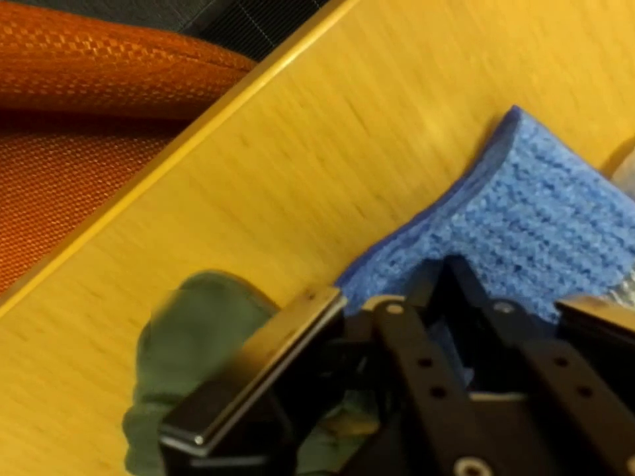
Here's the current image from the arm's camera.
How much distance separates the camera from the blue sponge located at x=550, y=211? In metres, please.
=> 0.14 metres
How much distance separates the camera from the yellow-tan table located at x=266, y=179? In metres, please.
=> 0.16 metres
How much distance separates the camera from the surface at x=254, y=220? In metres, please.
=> 0.16 metres
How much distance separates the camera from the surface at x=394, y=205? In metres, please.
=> 0.16 metres
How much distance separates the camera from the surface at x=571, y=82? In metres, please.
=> 0.15 metres
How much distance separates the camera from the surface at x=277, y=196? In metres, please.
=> 0.16 metres
